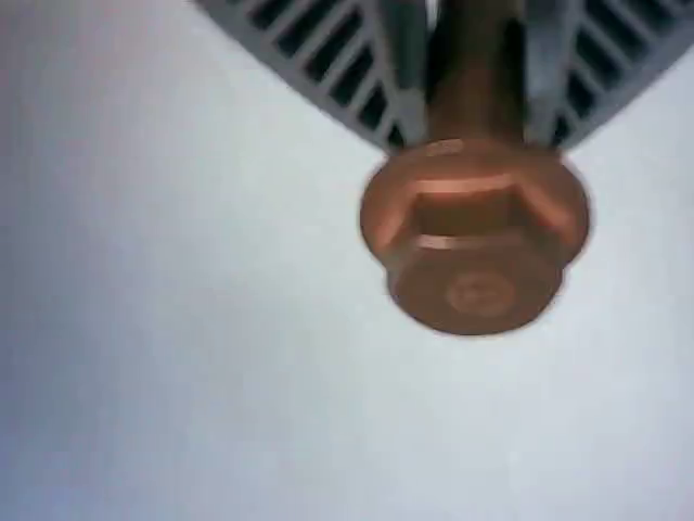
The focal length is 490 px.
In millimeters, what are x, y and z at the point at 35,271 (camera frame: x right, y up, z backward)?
(-173, -10, -286)

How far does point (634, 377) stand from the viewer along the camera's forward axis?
0.277 m

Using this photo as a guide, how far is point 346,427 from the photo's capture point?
28.2cm

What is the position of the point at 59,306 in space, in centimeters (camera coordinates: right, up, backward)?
(-15.9, -3.0, -28.6)

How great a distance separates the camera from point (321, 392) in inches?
11.12

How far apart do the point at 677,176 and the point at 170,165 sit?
0.933 feet

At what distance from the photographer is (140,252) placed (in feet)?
0.934

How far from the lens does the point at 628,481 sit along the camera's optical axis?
27.8 cm

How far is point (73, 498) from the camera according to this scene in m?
0.287

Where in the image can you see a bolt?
(475,240)

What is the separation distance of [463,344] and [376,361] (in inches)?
1.97

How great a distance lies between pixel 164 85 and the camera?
0.282 metres

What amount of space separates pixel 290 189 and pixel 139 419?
158mm

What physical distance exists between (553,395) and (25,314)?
30.5 cm

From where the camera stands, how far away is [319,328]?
28.2 cm
